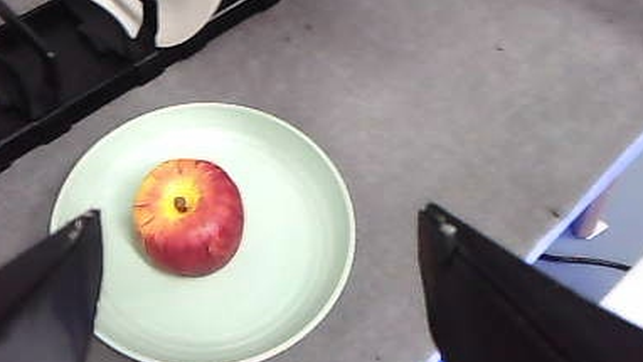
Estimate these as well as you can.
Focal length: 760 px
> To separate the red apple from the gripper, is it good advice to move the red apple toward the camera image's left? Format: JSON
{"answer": "yes"}
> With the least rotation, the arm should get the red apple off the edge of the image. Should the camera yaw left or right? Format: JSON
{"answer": "right"}
